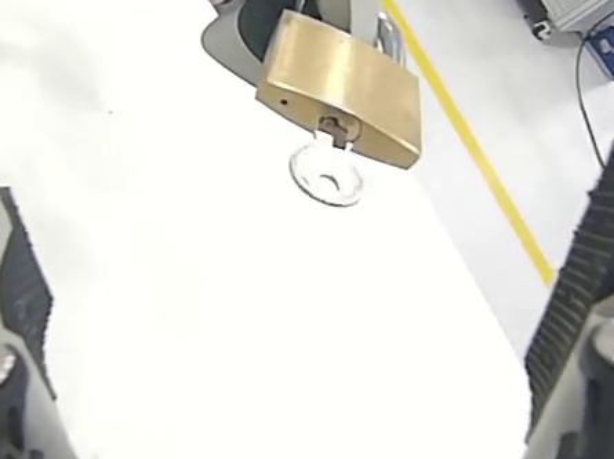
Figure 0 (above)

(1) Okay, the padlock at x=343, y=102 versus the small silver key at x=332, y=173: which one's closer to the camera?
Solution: padlock
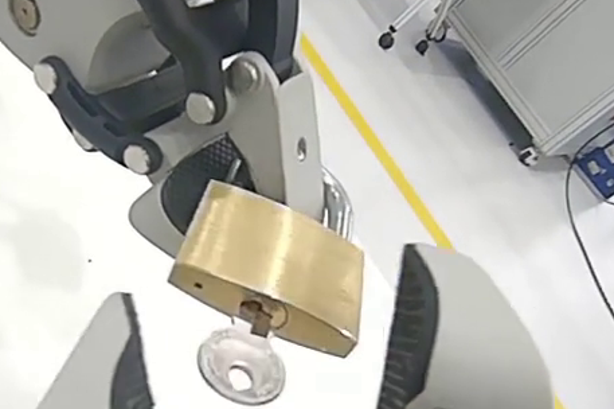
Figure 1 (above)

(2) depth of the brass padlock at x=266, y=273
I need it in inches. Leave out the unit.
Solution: 5.8
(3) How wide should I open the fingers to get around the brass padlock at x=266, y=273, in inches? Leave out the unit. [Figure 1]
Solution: 1.2
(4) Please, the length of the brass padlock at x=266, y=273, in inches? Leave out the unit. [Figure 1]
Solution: 1.8
